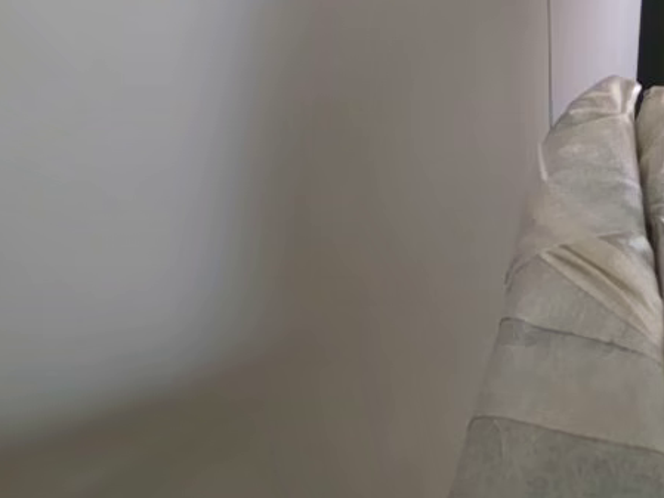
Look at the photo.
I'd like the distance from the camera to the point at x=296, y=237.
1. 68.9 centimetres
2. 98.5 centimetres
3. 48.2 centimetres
3. 48.2 centimetres
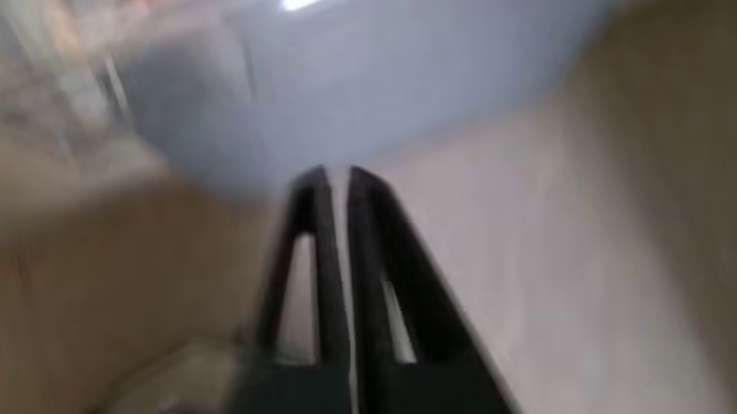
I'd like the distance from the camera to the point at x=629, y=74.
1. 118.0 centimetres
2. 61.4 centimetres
1. 118.0 centimetres
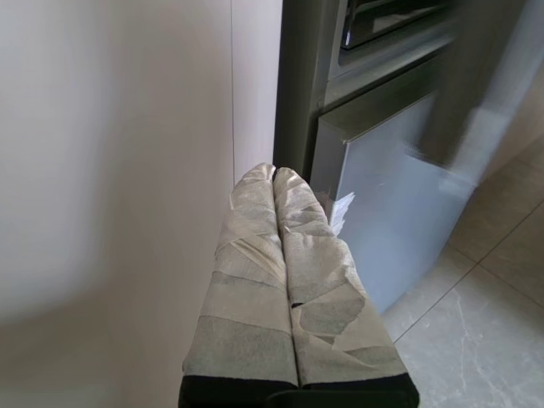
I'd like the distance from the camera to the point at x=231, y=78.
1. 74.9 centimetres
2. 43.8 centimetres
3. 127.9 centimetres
2. 43.8 centimetres
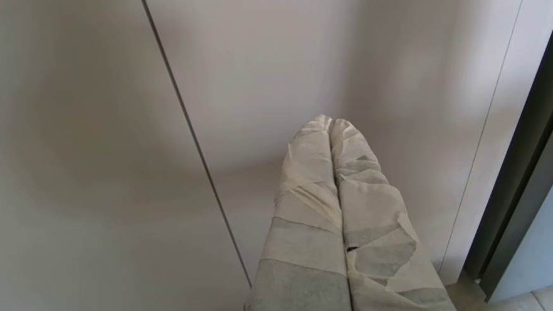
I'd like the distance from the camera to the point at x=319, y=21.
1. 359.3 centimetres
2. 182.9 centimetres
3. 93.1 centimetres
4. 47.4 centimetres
4. 47.4 centimetres
